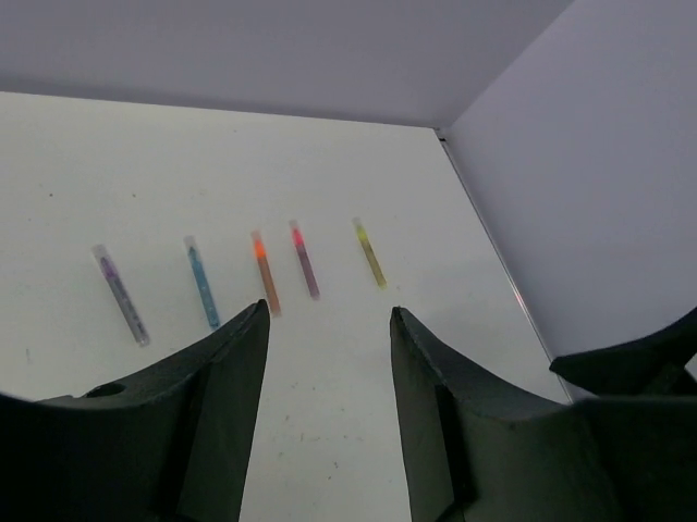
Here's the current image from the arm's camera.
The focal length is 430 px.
the spot at pixel x=430, y=484 depth from viewpoint (mm)	81
the spot at pixel x=526, y=367 depth from viewpoint (mm)	722
the spot at pixel x=270, y=184 depth from viewpoint (mm)	616
the spot at pixel x=134, y=112 depth from viewpoint (mm)	557
the spot at pixel x=448, y=401 depth from viewpoint (mm)	72
the spot at pixel x=199, y=140 depth from viewpoint (mm)	588
distance from the spot at pixel x=430, y=484 to the spot at pixel x=526, y=367 (mm)	716
the spot at pixel x=377, y=89 camera range (mm)	732
